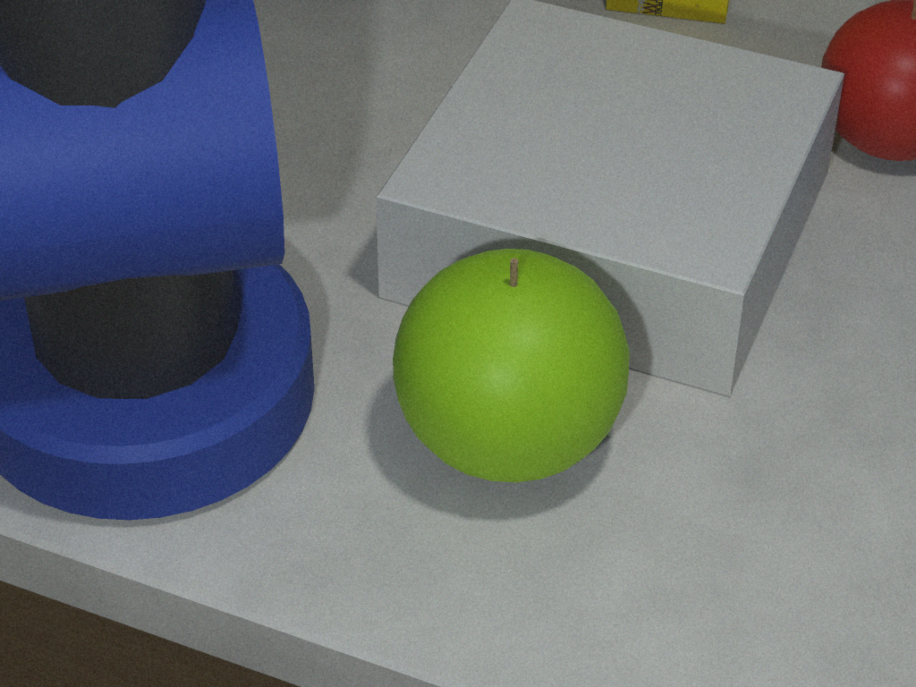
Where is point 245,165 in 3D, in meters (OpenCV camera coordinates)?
(-0.062, -0.052, 0.588)

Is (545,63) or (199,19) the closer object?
(199,19)

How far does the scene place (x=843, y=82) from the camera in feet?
2.531

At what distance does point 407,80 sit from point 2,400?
0.257m

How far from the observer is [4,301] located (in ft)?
2.257

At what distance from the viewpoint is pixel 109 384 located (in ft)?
2.133

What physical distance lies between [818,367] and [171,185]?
0.253 metres

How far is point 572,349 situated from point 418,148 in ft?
0.421

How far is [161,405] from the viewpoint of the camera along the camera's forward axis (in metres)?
0.653

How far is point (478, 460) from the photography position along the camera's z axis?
0.643m

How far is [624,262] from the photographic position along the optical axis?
2.239 feet

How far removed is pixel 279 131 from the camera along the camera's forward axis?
2.664ft

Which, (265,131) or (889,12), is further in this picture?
(889,12)

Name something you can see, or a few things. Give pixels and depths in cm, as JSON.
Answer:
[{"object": "box", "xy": [621, 177], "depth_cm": 71.4}]

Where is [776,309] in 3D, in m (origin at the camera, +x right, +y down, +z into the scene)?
(0.116, -0.013, 0.738)

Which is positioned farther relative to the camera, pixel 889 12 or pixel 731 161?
pixel 889 12

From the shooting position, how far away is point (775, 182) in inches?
28.05

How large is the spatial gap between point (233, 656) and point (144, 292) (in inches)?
4.86
